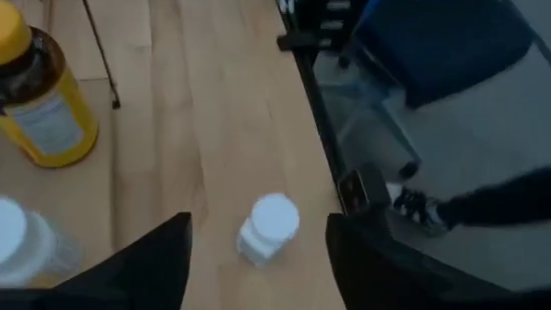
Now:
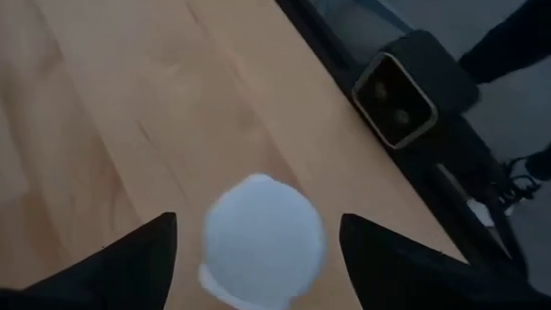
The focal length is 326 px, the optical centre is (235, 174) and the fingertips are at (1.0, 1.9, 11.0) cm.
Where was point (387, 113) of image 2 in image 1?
[350, 198]
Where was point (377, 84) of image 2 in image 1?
[349, 182]
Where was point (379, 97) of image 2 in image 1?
[349, 188]
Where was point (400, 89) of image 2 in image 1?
[358, 188]
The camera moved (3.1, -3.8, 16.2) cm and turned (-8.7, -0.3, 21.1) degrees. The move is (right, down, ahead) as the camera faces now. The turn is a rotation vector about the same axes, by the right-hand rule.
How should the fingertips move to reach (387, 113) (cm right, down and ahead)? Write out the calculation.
Same point in image 1: (350, 198)
Lens distortion: small
Corrected for the turn = (350, 198) rotated by (8.7, 0.3, -21.1) degrees = (345, 106)
Disparity in x = 345 − 387 = -42 px
Pixels from centre = 345 − 235 = 110 px
Depth = (focal length × move right − pixels from centre × move ahead) ÷ disparity = (326 × 3.1 − 110 × 16.2) ÷ (-42) = (1010.6 − 1782) ÷ (-42) = -771.4 ÷ (-42) = 18.4 cm
Right of the camera = (x − centre x) × depth ÷ focal length = (387 − 235) × 18.4 ÷ 326 = 8.6 cm
Down from the camera = (y − centre y) × depth ÷ focal length = (113 − 174) × 18.4 ÷ 326 = -3.4 cm
Offset = (right, down, depth) − fingertips = (8.6, -3.4, 18.4) − (1.0, 1.9, 11.0) = (7.6, -5.3, 7.4) cm
Would the fingertips close on that exact spot? no
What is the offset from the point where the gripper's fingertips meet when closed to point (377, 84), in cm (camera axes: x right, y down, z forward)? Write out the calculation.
Same point in image 1: (349, 182)
Lens distortion: small
Corrected for the turn = (349, 182) rotated by (8.7, 0.3, -21.1) degrees = (339, 90)
Disparity in x = 339 − 377 = -38 px
Pixels from centre = 339 − 235 = 104 px
Depth = (focal length × move right − pixels from centre × move ahead) ÷ disparity = (326 × 3.1 − 104 × 16.2) ÷ (-38) = (1010.6 − 1684.8) ÷ (-38) = -674.2 ÷ (-38) = 17.7 cm
Right of the camera = (x − centre x) × depth ÷ focal length = (377 − 235) × 17.7 ÷ 326 = 7.7 cm
Down from the camera = (y − centre y) × depth ÷ focal length = (84 − 174) × 17.7 ÷ 326 = -4.9 cm
Offset = (right, down, depth) − fingertips = (7.7, -4.9, 17.7) − (1.0, 1.9, 11.0) = (6.7, -6.8, 6.7) cm
Would the fingertips close on that exact spot? no
